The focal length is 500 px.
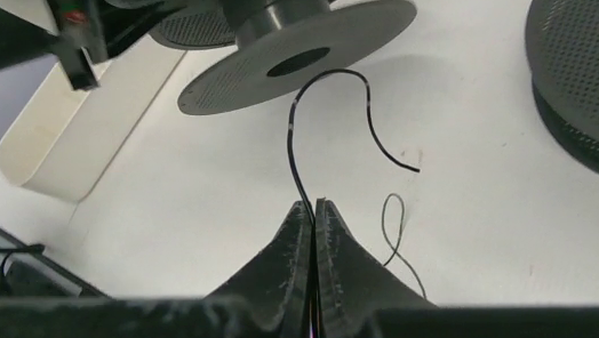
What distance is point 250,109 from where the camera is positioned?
0.545m

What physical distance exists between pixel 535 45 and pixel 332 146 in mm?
204

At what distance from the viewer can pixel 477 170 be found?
40.3cm

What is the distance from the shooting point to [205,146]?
0.558 meters

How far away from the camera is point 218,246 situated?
503mm

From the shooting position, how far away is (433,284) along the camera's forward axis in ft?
1.280

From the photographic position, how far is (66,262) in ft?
1.972

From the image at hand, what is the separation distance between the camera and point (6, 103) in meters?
0.794

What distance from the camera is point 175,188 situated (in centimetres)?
55.8

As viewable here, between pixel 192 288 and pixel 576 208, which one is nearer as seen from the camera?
pixel 576 208

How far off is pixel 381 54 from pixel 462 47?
0.264 ft

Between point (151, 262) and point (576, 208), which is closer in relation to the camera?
point (576, 208)

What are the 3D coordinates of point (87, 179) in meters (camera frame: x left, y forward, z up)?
(0.261, 0.609, -0.012)

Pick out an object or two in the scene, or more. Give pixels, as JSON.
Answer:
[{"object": "thin cable", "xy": [290, 141]}]

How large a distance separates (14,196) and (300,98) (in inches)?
17.88

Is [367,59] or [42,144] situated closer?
[367,59]

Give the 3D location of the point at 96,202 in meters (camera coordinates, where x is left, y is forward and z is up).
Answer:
(0.251, 0.612, -0.040)

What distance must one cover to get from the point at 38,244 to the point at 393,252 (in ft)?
1.510
